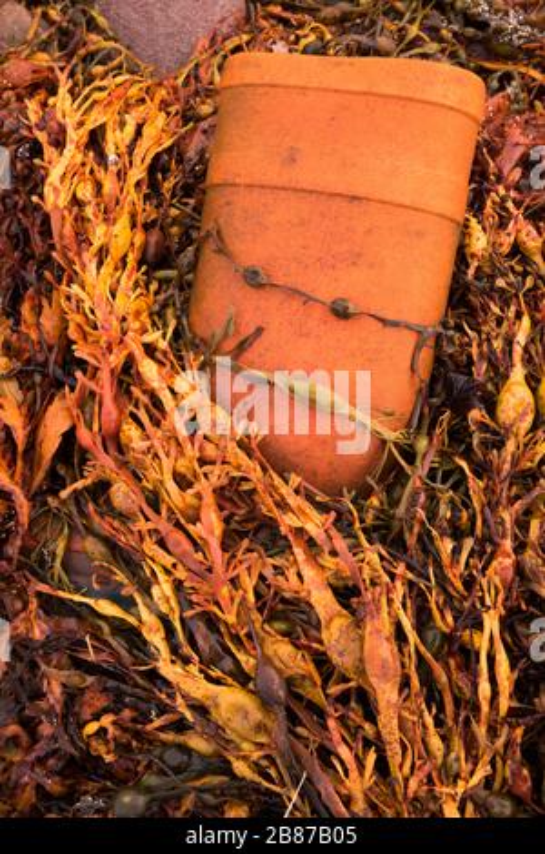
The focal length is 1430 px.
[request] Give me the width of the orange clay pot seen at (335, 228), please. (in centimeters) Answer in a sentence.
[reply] Edge to edge, the orange clay pot seen at (335, 228) spans 13.3 centimeters.
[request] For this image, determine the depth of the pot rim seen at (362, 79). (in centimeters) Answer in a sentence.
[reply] The estimated depth of the pot rim seen at (362, 79) from the camera is 75.2 centimeters.
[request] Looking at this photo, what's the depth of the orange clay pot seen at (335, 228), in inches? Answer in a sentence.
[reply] The camera is separated from the orange clay pot seen at (335, 228) by 29.7 inches.
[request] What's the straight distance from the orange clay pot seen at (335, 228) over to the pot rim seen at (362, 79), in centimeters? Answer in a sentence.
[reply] The Euclidean distance from the orange clay pot seen at (335, 228) to the pot rim seen at (362, 79) measures 7.9 centimeters.
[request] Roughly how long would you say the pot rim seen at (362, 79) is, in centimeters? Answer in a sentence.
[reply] Along its longest axis, the pot rim seen at (362, 79) measures 13.8 centimeters.
